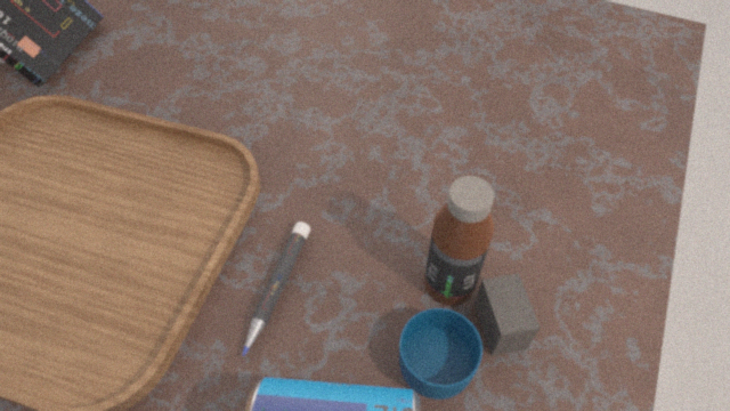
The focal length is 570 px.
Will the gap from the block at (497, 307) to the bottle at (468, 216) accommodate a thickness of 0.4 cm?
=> Yes.
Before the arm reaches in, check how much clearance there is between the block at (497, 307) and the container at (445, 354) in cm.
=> 1.4
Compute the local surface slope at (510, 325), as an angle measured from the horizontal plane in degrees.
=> 1
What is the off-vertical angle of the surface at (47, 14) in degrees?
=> 39
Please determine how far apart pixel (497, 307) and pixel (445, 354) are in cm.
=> 5.8
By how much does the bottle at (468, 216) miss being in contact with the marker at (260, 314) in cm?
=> 10.9
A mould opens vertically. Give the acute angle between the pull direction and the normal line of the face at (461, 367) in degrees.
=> 0
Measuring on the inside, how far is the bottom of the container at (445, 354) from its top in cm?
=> 3.1
